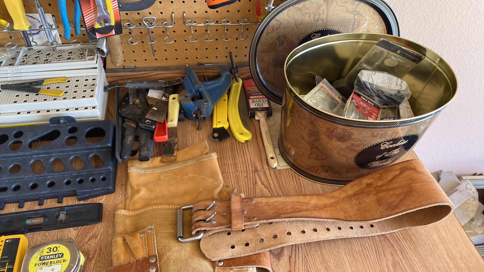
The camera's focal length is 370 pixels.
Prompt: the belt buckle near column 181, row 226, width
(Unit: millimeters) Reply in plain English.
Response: Probably around 53 mm.

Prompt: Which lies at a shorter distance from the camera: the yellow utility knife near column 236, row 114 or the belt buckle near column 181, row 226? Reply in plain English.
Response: Should be the belt buckle.

